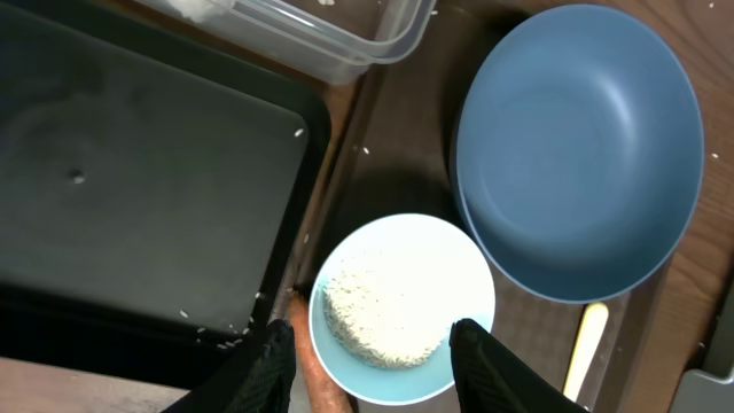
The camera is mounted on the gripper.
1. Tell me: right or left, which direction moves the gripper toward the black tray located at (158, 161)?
left
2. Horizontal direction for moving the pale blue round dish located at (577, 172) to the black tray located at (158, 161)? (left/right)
left
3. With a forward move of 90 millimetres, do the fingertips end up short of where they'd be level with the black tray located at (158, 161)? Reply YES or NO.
YES
